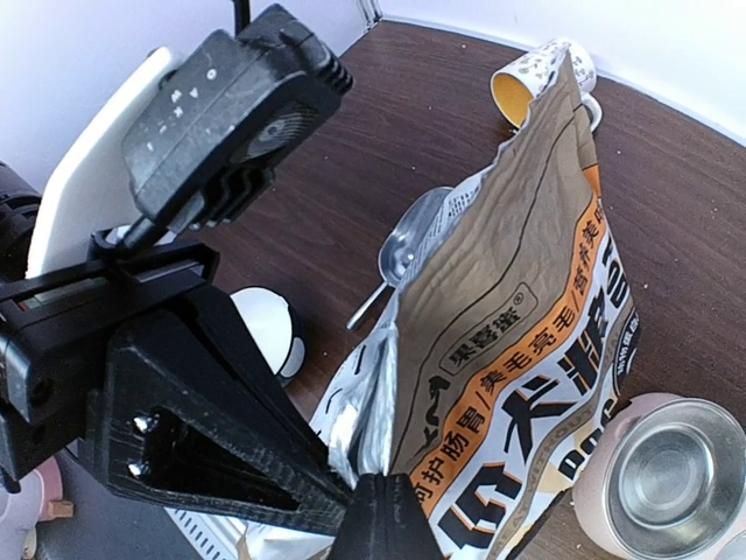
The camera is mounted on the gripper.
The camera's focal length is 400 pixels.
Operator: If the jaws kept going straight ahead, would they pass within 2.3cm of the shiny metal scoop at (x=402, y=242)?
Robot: No
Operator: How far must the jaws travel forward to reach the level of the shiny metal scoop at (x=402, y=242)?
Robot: 0.323m
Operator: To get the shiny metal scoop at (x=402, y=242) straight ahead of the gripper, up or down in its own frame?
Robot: Down
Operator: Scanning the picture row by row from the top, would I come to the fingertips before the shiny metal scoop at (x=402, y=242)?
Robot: No
